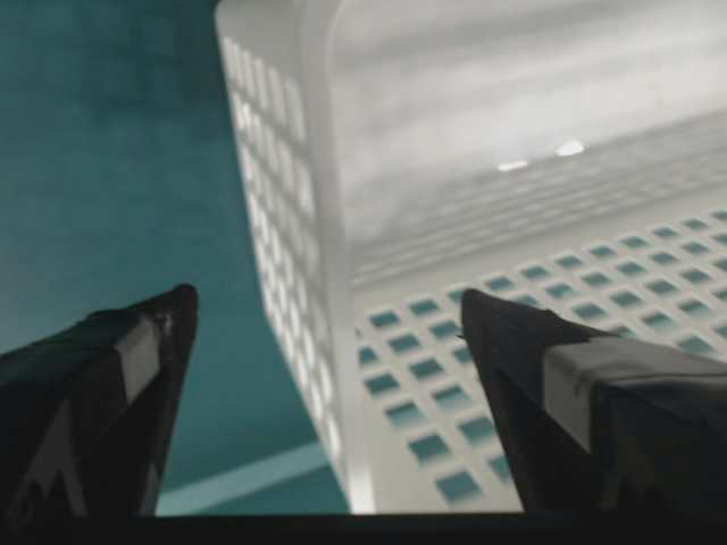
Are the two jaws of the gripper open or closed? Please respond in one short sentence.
The jaws of the gripper are open.

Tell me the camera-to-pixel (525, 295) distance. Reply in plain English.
In this image, the depth of pixel (525, 295) is roughly 26.1 cm.

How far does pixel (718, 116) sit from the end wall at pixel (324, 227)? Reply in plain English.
The segment joining the end wall at pixel (324, 227) and pixel (718, 116) has a length of 24.6 cm.

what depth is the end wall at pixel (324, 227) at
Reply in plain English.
The end wall at pixel (324, 227) lies at roughly 12.9 cm from the camera.

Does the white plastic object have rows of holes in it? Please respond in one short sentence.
Yes, the white plastic object has rows of holes in it.

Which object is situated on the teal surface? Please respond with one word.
Basket

